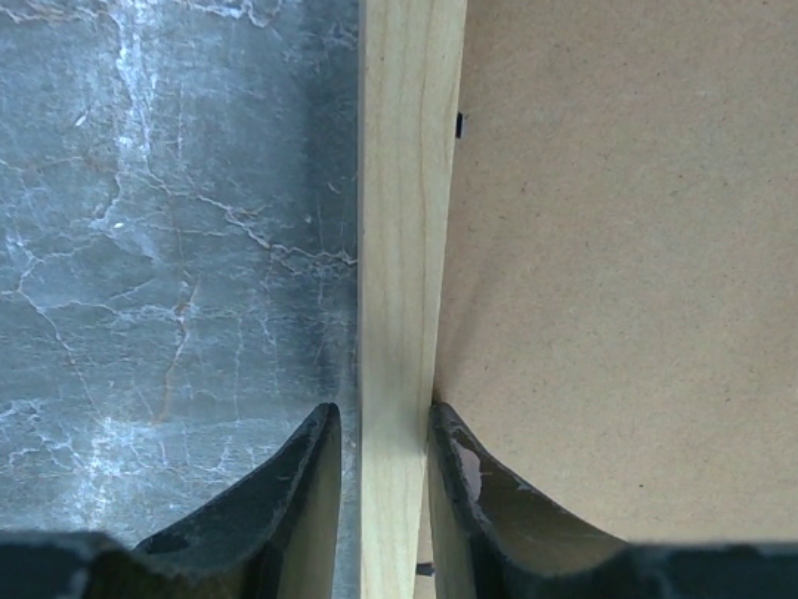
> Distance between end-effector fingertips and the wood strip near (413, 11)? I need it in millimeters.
86 mm
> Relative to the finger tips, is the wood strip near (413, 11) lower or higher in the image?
higher
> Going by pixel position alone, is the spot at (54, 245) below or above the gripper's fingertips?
above
